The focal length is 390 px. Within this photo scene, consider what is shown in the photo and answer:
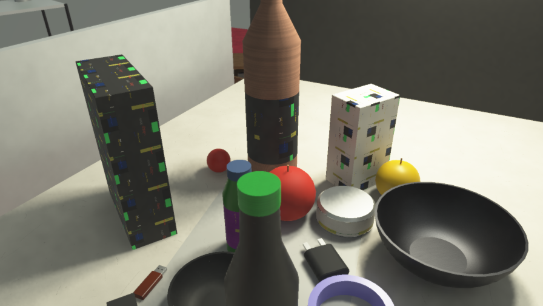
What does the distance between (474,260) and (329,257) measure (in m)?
0.19

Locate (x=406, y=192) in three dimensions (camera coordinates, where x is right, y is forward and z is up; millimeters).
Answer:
(194, 564, -56)

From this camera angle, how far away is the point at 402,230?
551mm

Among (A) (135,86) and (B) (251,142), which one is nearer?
(A) (135,86)

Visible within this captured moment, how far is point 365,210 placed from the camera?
0.55 m

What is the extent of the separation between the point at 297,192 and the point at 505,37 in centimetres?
62.3

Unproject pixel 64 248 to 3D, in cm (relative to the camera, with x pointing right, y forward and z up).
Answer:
(-28.6, 54.1, -13.2)

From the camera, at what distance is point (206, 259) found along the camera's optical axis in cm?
48.4

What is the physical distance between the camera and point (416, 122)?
87.7 centimetres

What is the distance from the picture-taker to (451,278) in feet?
1.39

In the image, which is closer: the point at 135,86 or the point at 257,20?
the point at 135,86

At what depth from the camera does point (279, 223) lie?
0.28m

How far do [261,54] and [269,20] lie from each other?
0.157ft

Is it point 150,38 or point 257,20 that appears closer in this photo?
point 257,20

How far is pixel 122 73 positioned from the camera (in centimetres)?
49.4

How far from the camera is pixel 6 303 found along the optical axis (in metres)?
0.46

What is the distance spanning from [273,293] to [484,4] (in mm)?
815
